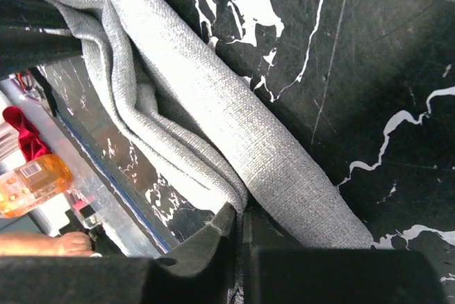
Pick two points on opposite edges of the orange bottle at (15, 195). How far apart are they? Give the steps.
True size ≈ 9.3 cm
Edge pixels: (5, 173), (24, 213)
Size in pixels = √((24 − 5)² + (213 − 173)²) = 44 px
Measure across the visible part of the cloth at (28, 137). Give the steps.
True size ≈ 13.0 cm
Edge pixels: (11, 106), (38, 155)
Size in pixels = √((38 − 11)² + (155 − 106)²) = 56 px
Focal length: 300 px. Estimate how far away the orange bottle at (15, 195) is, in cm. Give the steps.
Distance from the camera = focal length × true size ÷ size in pixels = 300 × 9.3 ÷ 44 = 63.4 cm
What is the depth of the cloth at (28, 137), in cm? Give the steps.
Distance from the camera = focal length × true size ÷ size in pixels = 300 × 13.0 ÷ 56 = 69.6 cm
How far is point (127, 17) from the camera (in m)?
0.127
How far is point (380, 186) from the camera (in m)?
0.102
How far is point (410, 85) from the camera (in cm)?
7.8
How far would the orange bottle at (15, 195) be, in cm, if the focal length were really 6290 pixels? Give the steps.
Distance from the camera = focal length × true size ÷ size in pixels = 6290 × 9.3 ÷ 44 = 1329.5 cm
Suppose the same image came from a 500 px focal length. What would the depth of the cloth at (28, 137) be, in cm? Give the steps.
Distance from the camera = focal length × true size ÷ size in pixels = 500 × 13.0 ÷ 56 = 116.1 cm
